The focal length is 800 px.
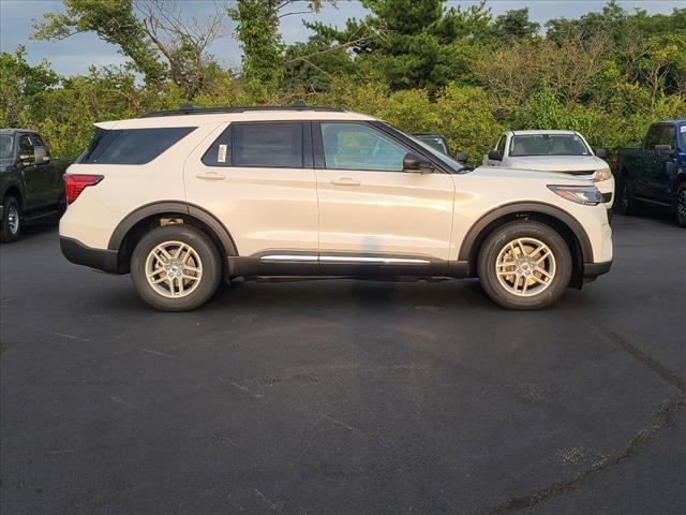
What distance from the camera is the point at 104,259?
7.45 metres

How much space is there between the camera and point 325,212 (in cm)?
721

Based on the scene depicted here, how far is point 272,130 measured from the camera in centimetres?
747

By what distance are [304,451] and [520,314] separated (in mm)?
3558

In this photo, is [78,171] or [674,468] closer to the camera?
[674,468]

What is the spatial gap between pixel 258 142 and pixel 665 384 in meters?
4.14

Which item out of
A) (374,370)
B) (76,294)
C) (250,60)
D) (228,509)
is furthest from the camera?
(250,60)

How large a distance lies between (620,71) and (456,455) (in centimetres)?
3141

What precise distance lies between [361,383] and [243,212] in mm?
2637

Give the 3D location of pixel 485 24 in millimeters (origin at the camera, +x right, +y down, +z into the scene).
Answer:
(7594, -12466, 43000)

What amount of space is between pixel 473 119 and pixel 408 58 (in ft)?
60.1

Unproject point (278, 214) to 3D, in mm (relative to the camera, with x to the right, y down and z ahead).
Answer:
(-585, -391, 7250)

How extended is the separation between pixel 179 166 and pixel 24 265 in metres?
4.41

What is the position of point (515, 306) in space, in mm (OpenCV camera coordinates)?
(1545, 438, 7223)

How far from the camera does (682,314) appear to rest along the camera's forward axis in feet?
22.8

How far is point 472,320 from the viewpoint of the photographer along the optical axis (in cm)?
691

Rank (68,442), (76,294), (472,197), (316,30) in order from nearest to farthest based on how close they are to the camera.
(68,442)
(472,197)
(76,294)
(316,30)

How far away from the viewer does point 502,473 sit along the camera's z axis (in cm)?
374

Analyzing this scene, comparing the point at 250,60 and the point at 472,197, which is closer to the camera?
the point at 472,197

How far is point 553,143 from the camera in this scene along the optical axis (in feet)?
49.6

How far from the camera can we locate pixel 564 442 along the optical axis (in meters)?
4.11

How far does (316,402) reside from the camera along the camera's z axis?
479 centimetres
